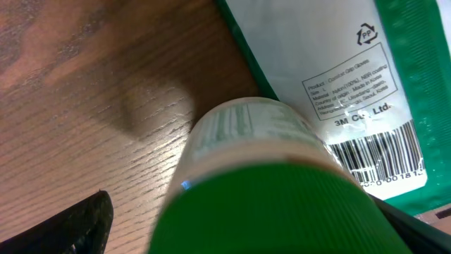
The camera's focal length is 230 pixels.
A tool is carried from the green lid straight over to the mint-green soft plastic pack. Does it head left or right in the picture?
Right

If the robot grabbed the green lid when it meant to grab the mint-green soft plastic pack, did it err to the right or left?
Left

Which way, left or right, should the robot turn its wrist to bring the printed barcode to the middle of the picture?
Right

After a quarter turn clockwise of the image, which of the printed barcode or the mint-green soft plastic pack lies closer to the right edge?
The mint-green soft plastic pack

